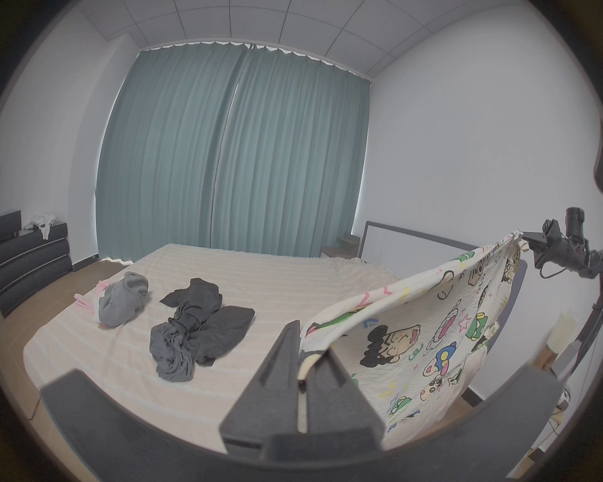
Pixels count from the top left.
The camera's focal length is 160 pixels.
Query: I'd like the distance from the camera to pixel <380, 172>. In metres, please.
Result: 1.575 metres
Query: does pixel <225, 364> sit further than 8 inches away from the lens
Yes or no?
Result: yes
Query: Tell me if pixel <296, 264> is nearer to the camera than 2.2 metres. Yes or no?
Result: yes
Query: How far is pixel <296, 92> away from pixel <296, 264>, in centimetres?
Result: 194.9 centimetres
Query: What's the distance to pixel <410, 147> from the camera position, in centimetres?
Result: 117.3 centimetres
